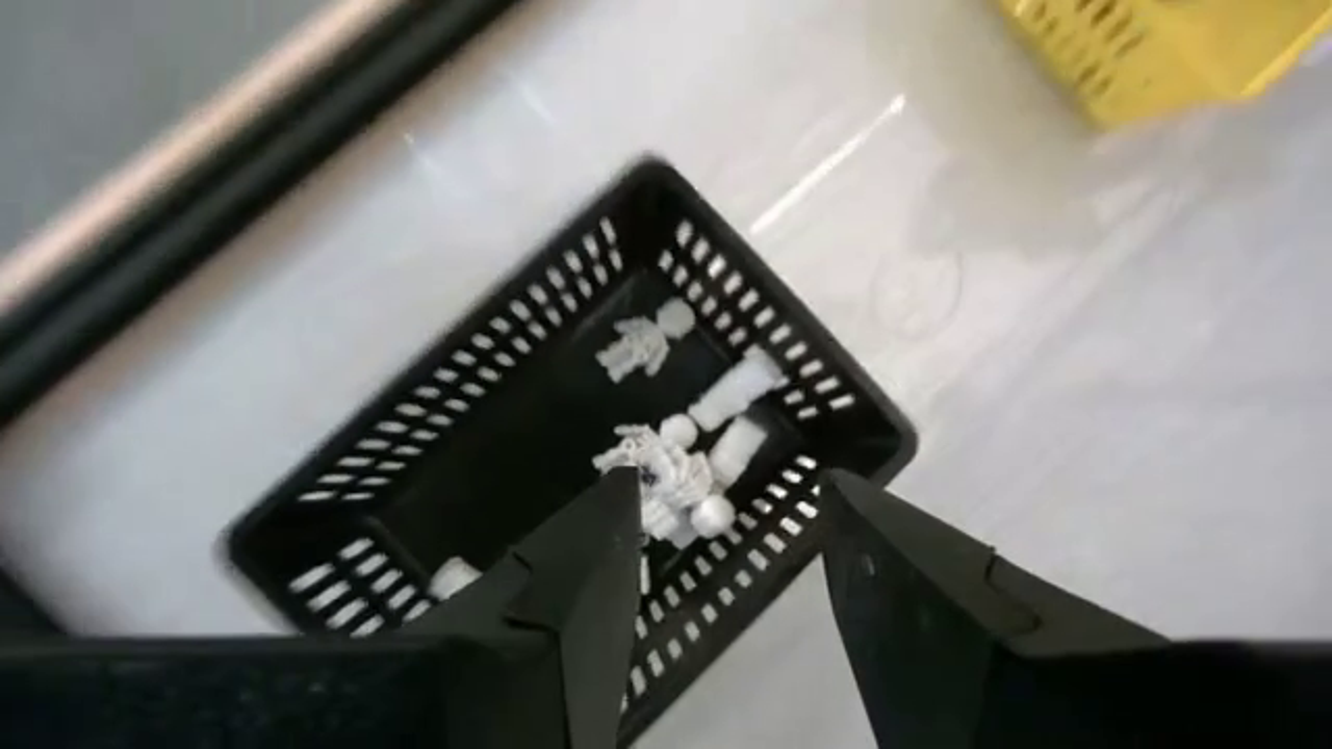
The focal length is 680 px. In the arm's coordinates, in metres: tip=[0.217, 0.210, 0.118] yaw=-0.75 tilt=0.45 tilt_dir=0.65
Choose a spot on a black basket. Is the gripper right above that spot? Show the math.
Black basket: pixel (454, 465)
Going straight down, the gripper lands at: (677, 471)
Error right in the image ≈ -0.074 m
Error up in the image ≈ 0.001 m
Image right, in the arm's axes = (cos(yaw), sin(yaw)) = (cos(-0.75), sin(-0.75)) = (0.732, -0.682)
Image up, in the arm's axes = (-sin(yaw), cos(yaw)) = (0.682, 0.732)
Move = error right · image right + error up · image up = -0.074 · (0.732, -0.682) + 0.001 · (0.682, 0.732) = (-0.053, 0.051) m
Goal = tip + move = (0.217, 0.210) + (-0.053, 0.051) = (0.164, 0.261) m
Length of the move = √((-0.053)² + 0.051²) = 0.074 m
Lined up (within 0.02 m)? 0.074 ≥ 0.02, so no
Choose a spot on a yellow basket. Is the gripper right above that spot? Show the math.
Yellow basket: pixel (1149, 59)
Going straight down, the gripper lands at: (677, 471)
Error right in the image ≈ 0.157 m
Error up in the image ≈ 0.135 m
Image right, in the arm's axes = (cos(yaw), sin(yaw)) = (cos(-0.75), sin(-0.75)) = (0.732, -0.682)
Image up, in the arm's axes = (-sin(yaw), cos(yaw)) = (0.682, 0.732)
Move = error right · image right + error up · image up = 0.157 · (0.732, -0.682) + 0.135 · (0.682, 0.732) = (0.207, -0.008) m
Goal = tip + move = (0.217, 0.210) + (0.207, -0.008) = (0.424, 0.202) m
Length of the move = √(0.207² + (-0.008)²) = 0.207 m
Lined up (within 0.02 m)? 0.207 ≥ 0.02, so no
